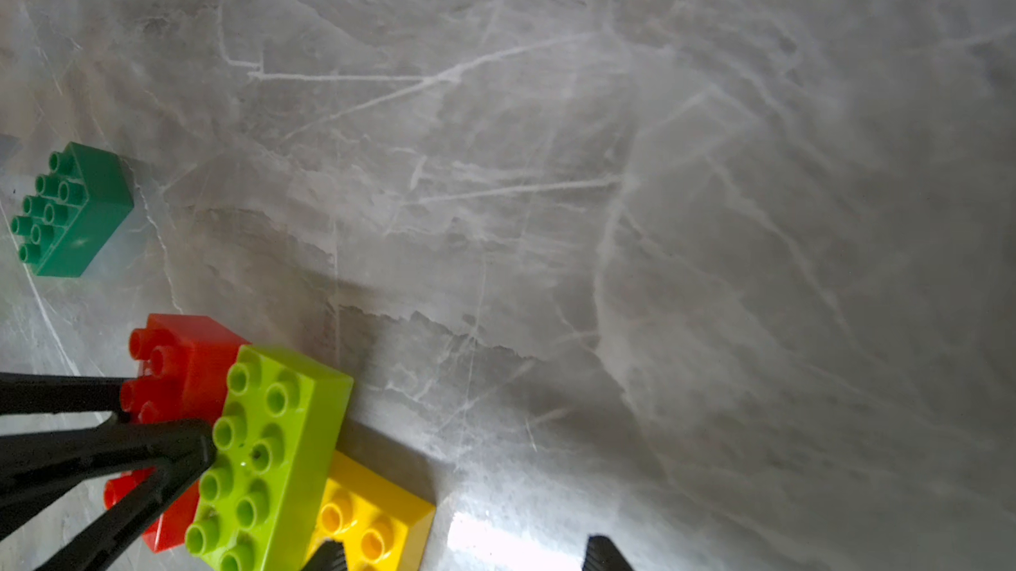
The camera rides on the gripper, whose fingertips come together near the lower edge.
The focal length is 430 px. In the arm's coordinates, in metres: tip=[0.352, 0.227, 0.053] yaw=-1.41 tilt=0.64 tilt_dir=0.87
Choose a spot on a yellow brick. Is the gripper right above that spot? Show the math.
Yellow brick: at (373, 515)
Going straight down, the gripper lands at: (517, 495)
Error right in the picture: about -0.041 m
Error up in the picture: about -0.007 m
Picture right, in the arm's axes = (cos(yaw), sin(yaw)) = (cos(-1.41), sin(-1.41)) = (0.160, -0.987)
Picture up, in the arm's axes = (-sin(yaw), cos(yaw)) = (0.987, 0.160)
Move = error right * picture right + error up * picture up = -0.041 * (0.160, -0.987) + (-0.007) * (0.987, 0.160) = (-0.013, 0.039) m
Target = tip + move = (0.352, 0.227) + (-0.013, 0.039) = (0.339, 0.266) m
Distance to move = sqrt((-0.013)^2 + 0.039^2) = 0.041 m
Lined up (within 0.02 m)? 0.041 >= 0.02, so no
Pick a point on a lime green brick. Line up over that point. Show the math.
Lime green brick: at (274, 435)
Going straight down, the gripper lands at: (517, 495)
Error right in the picture: about -0.062 m
Error up in the picture: about 0.018 m
Picture right, in the arm's axes = (cos(yaw), sin(yaw)) = (cos(-1.41), sin(-1.41)) = (0.160, -0.987)
Picture up, in the arm's axes = (-sin(yaw), cos(yaw)) = (0.987, 0.160)
Move = error right * picture right + error up * picture up = -0.062 * (0.160, -0.987) + 0.018 * (0.987, 0.160) = (0.008, 0.064) m
Target = tip + move = (0.352, 0.227) + (0.008, 0.064) = (0.360, 0.291) m
Distance to move = sqrt(0.008^2 + 0.064^2) = 0.064 m
Lined up before moving (within 0.02 m)? 0.064 >= 0.02, so no
